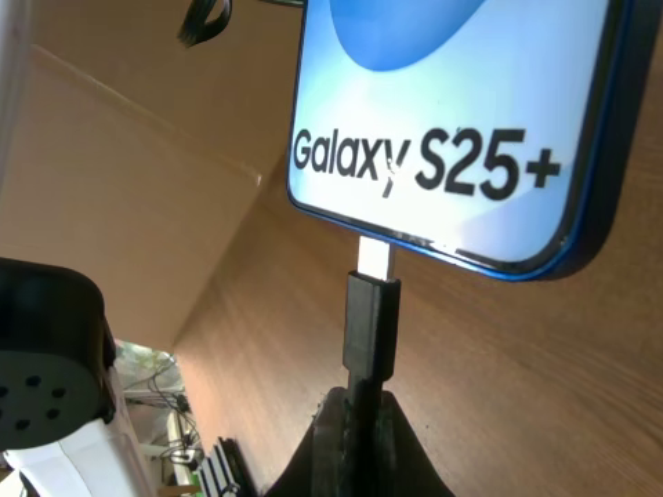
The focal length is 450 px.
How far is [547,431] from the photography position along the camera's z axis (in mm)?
315

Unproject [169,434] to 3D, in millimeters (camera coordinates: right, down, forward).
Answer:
(-834, 962, 2387)

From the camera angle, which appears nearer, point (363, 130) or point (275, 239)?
point (363, 130)

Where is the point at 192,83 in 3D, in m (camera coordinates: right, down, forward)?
(-0.235, -0.282, 0.783)

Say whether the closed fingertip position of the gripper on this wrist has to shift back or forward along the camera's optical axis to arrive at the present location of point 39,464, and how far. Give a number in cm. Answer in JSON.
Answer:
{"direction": "forward", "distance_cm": 17.0}

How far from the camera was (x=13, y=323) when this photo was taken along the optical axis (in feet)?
0.774

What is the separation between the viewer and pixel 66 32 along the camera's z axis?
0.694 m

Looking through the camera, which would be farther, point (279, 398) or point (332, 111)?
point (279, 398)

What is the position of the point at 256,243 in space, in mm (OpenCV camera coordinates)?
(-134, -9, 823)

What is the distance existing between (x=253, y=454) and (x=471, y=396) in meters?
0.328

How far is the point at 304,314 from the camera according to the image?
617mm

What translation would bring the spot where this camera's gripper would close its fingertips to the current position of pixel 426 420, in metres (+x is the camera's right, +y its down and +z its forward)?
(0.078, 0.122, 0.306)

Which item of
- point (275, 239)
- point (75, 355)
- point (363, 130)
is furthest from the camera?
point (275, 239)

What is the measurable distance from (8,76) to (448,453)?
38.1 cm

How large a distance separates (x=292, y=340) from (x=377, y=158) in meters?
0.562

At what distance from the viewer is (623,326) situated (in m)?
0.303

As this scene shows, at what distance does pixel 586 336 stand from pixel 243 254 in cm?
63.0

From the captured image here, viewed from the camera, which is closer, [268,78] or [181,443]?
[268,78]

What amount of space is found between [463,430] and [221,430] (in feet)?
1.354

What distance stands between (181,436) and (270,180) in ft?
6.473

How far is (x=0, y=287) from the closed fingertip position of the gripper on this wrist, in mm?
246

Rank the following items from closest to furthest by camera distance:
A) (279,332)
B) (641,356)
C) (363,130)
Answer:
(363,130) < (641,356) < (279,332)

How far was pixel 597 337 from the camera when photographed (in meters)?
0.314

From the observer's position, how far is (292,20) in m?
0.805

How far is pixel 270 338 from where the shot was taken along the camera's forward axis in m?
0.657

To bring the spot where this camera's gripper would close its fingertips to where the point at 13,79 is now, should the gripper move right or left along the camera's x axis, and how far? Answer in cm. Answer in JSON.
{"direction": "left", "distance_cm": 14.4}

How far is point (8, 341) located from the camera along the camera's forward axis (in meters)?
0.225
